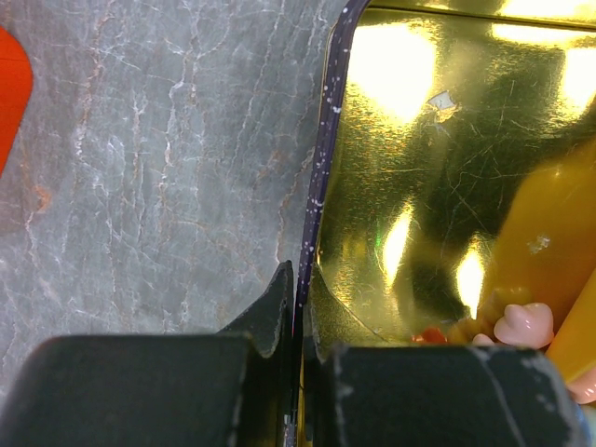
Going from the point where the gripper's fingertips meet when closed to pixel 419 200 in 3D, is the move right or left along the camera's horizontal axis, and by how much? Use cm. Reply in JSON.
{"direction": "right", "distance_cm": 5.7}

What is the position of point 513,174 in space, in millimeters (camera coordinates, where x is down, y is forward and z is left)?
(-22, 162, -94)

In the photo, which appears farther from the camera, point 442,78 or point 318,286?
point 442,78

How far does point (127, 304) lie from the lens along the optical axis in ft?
0.855

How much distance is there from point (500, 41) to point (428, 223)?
8.2 centimetres

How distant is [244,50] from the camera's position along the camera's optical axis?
0.180 meters

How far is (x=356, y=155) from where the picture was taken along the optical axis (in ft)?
0.567

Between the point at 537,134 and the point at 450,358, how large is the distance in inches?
6.21

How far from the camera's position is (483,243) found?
174mm

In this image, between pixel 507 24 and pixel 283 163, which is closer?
pixel 507 24

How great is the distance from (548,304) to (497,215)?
0.053 m

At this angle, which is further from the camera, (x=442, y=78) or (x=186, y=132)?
(x=186, y=132)

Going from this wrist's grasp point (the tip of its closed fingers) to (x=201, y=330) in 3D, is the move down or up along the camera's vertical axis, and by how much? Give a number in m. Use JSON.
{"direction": "down", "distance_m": 0.053}

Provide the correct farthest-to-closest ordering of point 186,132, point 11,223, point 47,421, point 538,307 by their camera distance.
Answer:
point 11,223 → point 186,132 → point 538,307 → point 47,421

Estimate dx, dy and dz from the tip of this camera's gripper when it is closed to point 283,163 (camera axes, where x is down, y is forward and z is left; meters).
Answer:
(-0.051, 0.045, 0.009)

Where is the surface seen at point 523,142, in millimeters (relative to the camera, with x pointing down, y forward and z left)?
(-35, 157, -95)

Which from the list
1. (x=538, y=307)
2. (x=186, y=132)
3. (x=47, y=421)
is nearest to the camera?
(x=47, y=421)

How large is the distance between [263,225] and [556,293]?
0.153 meters

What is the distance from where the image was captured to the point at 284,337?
0.252 feet

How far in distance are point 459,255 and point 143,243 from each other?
0.191 m

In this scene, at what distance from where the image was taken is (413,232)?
0.588 ft

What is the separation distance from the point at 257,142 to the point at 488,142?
0.112 m

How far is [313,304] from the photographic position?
9.8cm

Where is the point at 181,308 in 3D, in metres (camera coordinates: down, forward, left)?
(0.057, 0.248, 0.083)

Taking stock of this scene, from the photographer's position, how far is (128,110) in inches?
8.23

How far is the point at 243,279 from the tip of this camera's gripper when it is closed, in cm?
8.5

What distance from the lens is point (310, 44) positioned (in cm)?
17.1
